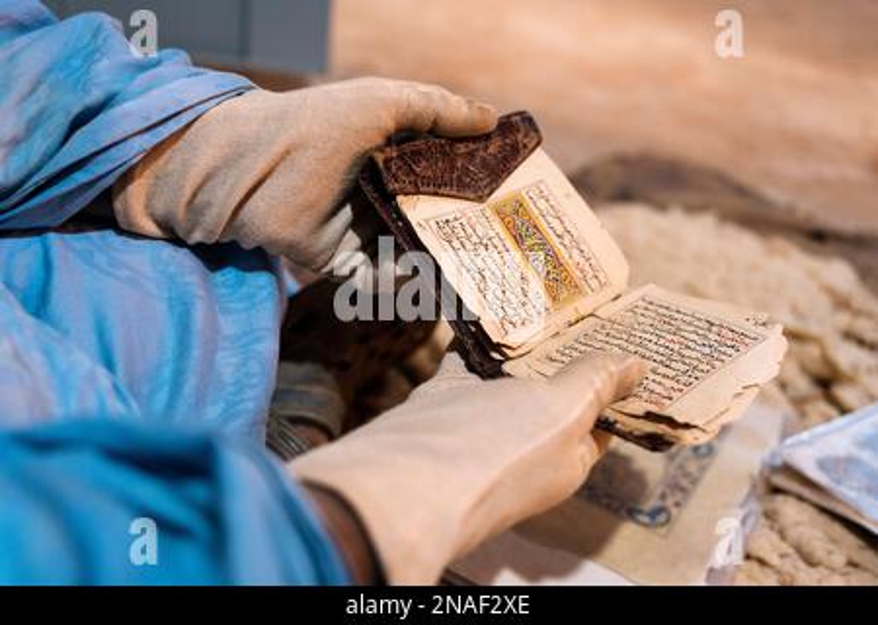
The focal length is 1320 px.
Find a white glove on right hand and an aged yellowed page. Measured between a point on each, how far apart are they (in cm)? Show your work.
White glove on right hand: at (467, 459), depth ≈ 48.4 cm
Aged yellowed page: at (676, 358), depth ≈ 59.6 cm
Offset across the image ≈ 10.3 cm
Depth offset = 59.6 − 48.4 = 11.2 cm
Distance = √(offset across the image² + depth offset²) = √(10.3² + 11.2²) = 15.2 cm
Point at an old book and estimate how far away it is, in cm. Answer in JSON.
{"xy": [564, 286], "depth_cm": 62.2}
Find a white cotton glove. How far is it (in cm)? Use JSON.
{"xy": [285, 165], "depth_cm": 60.5}
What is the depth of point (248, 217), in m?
0.612
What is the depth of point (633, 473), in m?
0.737
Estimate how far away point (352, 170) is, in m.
0.610
